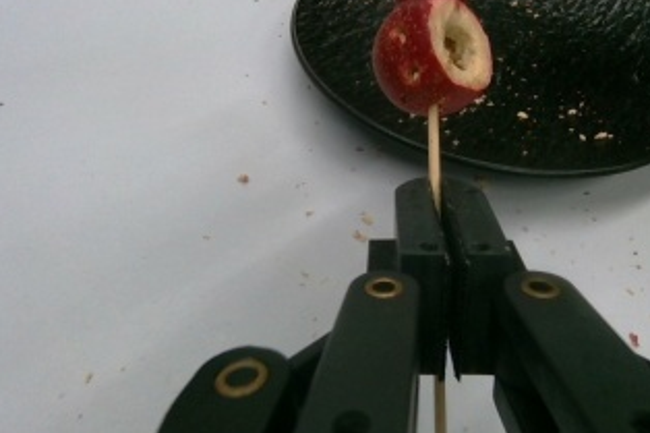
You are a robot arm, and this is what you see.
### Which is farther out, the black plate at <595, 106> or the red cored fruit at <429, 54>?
black plate

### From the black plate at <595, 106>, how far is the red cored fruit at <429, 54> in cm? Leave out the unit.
15.2

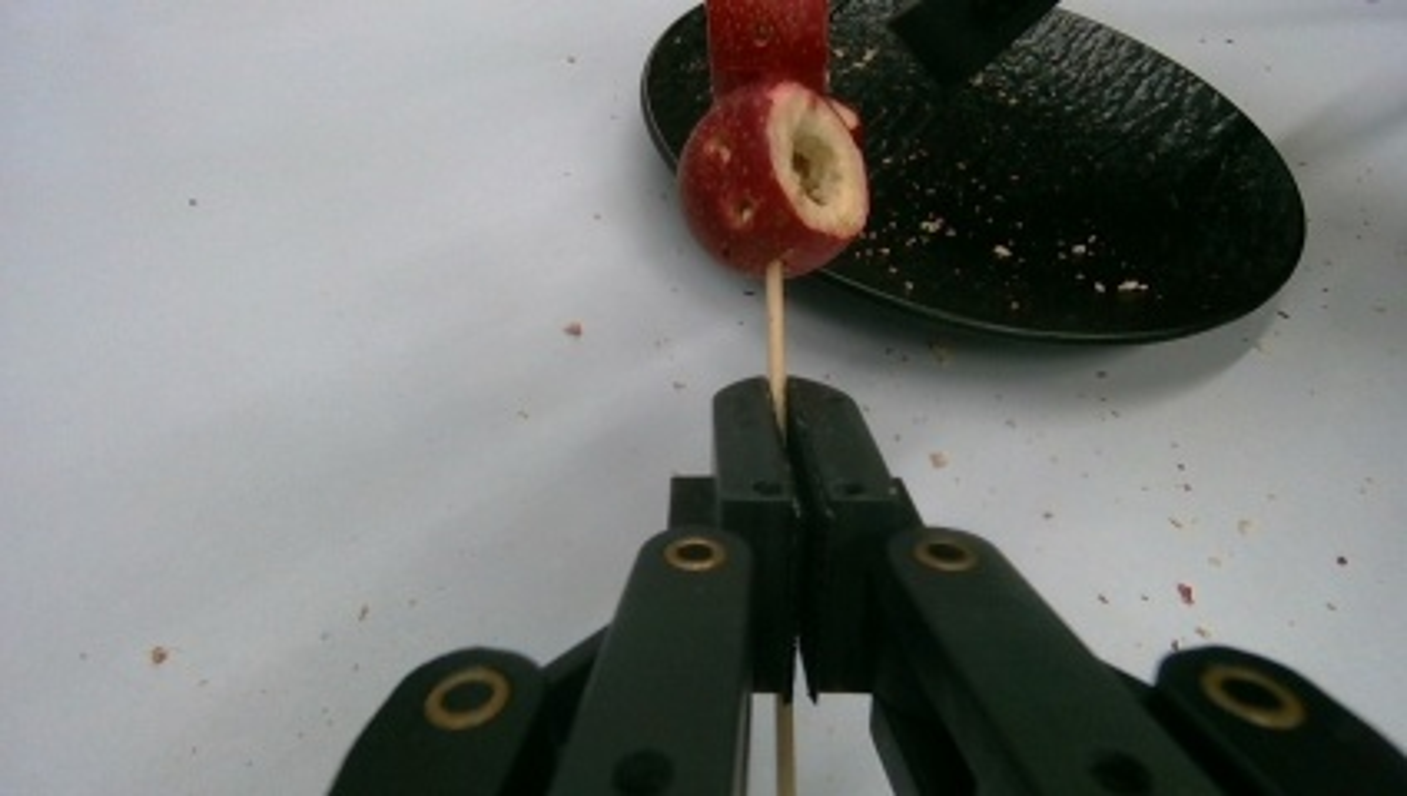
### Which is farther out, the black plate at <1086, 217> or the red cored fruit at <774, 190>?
black plate

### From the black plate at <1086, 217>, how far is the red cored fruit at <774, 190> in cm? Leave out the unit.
18.0

